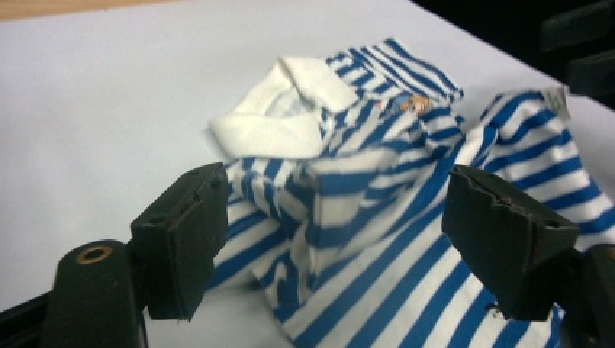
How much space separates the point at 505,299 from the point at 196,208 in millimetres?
75

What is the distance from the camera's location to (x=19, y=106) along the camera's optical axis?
21.9 centimetres

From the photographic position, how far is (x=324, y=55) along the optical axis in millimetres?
336

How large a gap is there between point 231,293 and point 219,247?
0.084 meters

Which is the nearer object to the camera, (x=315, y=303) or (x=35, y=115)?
(x=315, y=303)

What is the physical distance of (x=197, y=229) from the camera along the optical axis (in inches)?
3.02

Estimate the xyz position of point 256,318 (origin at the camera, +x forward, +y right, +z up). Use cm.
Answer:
(15.7, -2.6, -7.2)

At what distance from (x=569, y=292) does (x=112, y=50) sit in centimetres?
34.1

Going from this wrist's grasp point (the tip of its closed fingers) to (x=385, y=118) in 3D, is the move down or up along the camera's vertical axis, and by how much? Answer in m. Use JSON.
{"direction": "up", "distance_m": 0.052}

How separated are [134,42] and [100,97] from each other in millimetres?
84

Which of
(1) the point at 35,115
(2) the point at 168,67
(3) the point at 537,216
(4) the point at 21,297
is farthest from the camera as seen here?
(2) the point at 168,67

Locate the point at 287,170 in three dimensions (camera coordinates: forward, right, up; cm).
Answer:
(21.5, -1.3, 0.3)

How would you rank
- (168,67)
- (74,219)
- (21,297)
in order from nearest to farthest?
(21,297)
(74,219)
(168,67)

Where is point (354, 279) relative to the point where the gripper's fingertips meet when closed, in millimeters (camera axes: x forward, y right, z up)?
(59, 16, -50)

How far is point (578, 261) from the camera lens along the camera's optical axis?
0.064 m

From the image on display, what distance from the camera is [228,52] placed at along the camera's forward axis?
0.307 metres

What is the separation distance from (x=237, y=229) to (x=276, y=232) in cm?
2.2

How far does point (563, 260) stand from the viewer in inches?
2.55

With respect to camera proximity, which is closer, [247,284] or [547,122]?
[247,284]

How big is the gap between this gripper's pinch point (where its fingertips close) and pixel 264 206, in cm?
6.9

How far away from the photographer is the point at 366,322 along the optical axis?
0.517 feet

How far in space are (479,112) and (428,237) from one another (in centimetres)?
18.1

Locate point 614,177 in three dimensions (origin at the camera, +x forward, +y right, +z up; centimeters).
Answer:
(27.3, 26.8, -0.3)

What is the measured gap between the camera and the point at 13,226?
0.542ft

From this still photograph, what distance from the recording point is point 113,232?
173 millimetres

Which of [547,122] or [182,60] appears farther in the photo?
[182,60]

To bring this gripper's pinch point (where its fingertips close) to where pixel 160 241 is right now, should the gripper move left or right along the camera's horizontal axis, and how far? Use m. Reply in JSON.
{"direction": "left", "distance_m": 0.040}
